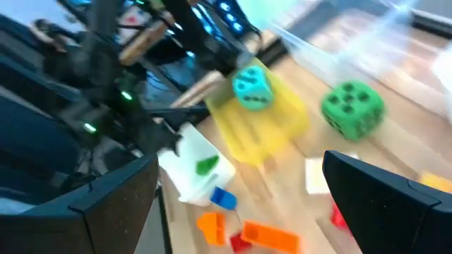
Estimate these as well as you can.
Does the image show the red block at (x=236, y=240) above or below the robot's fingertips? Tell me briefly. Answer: The red block at (x=236, y=240) appears below the robot's fingertips in the image.
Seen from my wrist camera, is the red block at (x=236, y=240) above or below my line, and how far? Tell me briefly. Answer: I'd say 30.9 cm down.
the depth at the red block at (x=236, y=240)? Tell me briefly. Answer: Depth: 44.5 cm.
